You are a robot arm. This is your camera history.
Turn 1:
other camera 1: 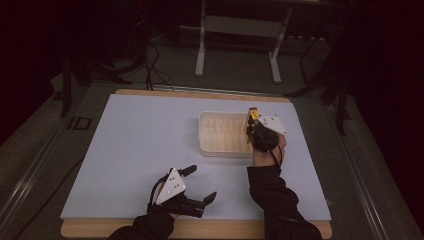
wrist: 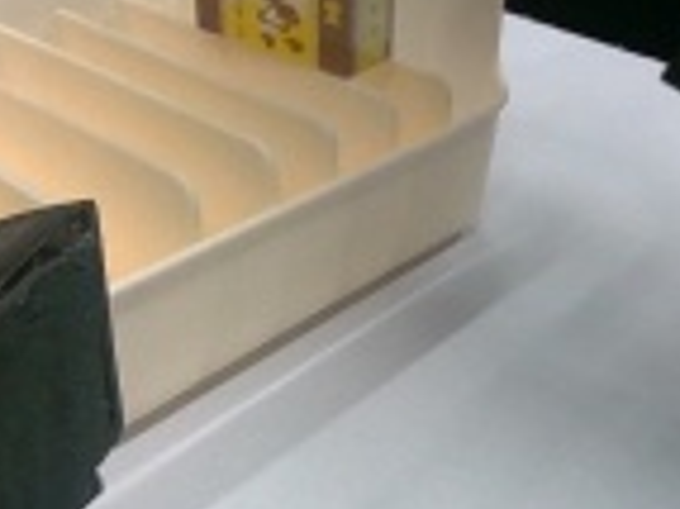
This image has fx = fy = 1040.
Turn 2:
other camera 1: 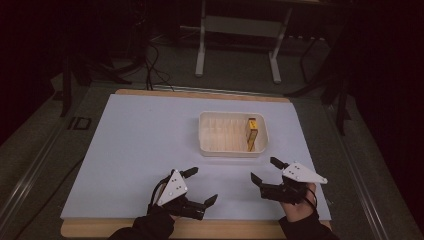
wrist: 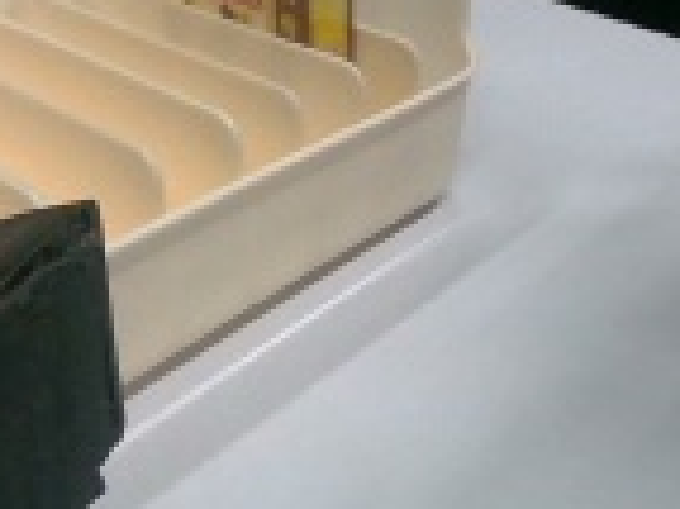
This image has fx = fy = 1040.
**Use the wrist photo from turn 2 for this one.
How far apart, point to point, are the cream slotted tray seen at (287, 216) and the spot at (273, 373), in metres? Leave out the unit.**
0.042

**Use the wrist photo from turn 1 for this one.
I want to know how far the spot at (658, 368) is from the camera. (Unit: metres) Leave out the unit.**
0.295

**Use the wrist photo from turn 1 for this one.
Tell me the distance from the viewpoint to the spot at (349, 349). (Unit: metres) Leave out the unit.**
0.304

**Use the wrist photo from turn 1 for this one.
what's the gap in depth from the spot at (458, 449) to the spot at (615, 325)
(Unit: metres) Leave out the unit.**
0.046

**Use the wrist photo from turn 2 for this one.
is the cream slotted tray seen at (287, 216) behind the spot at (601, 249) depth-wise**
no

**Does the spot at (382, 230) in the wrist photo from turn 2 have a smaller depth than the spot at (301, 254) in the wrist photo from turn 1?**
no

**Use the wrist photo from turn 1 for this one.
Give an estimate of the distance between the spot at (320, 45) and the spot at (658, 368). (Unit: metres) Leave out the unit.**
0.138

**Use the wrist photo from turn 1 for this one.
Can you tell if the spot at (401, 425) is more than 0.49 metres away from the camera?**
no

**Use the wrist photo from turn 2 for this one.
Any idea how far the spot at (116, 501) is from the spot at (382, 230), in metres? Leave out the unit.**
0.133

